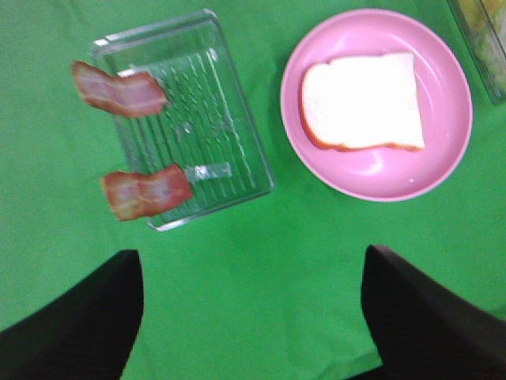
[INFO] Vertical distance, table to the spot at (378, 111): 24 mm
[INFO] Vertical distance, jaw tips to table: 315 mm
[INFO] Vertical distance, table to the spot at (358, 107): 23 mm
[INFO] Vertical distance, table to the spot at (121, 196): 86 mm
